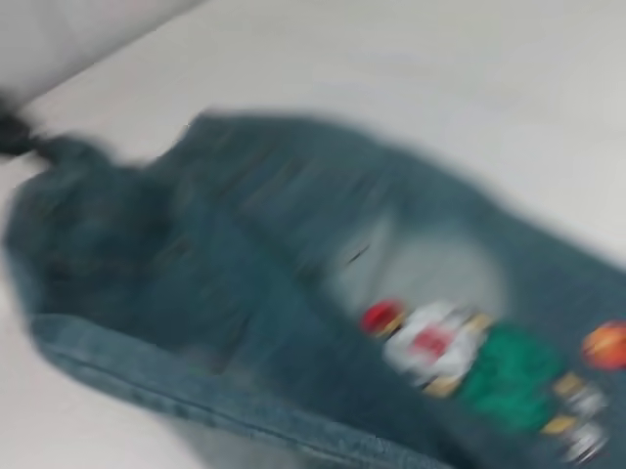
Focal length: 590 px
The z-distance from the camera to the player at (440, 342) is 380 millimeters.
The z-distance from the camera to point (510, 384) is 348 millimeters.
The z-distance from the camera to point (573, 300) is 378 millimeters.
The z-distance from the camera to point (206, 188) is 569 millimeters.
